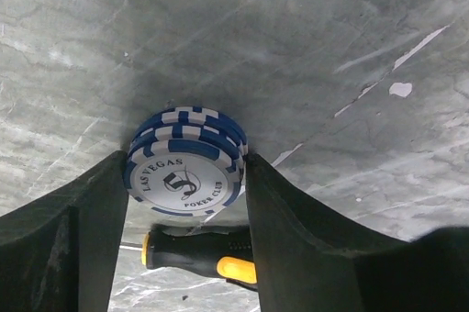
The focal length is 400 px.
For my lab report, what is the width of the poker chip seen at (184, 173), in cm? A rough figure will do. Something like 4 cm.
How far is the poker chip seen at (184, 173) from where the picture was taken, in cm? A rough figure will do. I'd estimate 13 cm.
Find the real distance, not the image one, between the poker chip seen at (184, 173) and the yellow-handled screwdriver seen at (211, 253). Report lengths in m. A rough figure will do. Around 0.06 m, point to point.
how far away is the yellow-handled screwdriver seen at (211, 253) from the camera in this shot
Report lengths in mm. It's 174 mm away.
